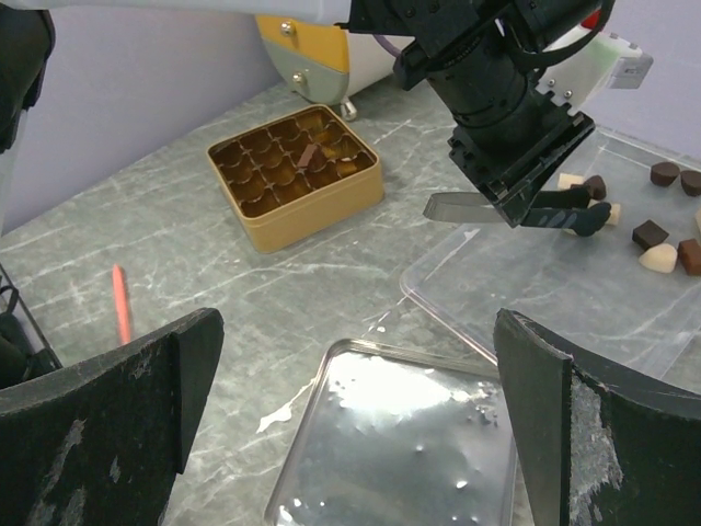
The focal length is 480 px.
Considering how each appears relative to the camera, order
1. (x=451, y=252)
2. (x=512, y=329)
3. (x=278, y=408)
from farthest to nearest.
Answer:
(x=451, y=252) > (x=278, y=408) > (x=512, y=329)

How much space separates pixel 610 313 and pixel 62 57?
742 millimetres

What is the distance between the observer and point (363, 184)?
0.578 meters

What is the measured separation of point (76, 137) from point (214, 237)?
28.5 cm

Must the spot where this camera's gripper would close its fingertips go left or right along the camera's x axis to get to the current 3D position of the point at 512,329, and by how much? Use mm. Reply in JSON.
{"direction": "right", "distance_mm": 42}

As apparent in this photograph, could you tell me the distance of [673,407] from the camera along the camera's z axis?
0.067 meters

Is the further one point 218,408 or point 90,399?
point 218,408

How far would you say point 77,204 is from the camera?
2.328 ft

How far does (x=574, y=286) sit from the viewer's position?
0.480 metres

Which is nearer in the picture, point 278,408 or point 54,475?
point 54,475

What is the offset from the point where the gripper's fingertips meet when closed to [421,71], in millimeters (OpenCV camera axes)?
(44, -142, 155)

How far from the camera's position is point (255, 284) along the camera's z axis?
1.808 feet

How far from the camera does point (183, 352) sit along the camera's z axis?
12.1 cm

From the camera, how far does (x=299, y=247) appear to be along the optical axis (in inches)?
22.86

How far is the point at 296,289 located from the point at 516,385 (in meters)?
0.425

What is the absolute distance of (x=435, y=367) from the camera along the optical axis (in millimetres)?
444

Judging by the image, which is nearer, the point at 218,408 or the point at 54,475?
the point at 54,475

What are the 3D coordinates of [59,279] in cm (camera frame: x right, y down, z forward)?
(-36.1, 2.1, 60.6)

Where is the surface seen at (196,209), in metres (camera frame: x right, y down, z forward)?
(-0.209, -0.072, 0.657)

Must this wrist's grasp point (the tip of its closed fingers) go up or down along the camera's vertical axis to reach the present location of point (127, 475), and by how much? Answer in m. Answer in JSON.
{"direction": "down", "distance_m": 0.024}

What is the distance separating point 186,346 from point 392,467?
315 millimetres

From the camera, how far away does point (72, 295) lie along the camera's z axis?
0.585 metres

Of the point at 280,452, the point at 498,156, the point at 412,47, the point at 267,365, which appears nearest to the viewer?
the point at 412,47

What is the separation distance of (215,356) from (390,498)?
0.287 metres

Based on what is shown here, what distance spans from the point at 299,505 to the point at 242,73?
696 millimetres

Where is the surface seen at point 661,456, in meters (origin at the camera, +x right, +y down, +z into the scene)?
(0.041, 0.026, 0.060)

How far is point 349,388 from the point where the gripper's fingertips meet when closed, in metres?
0.312
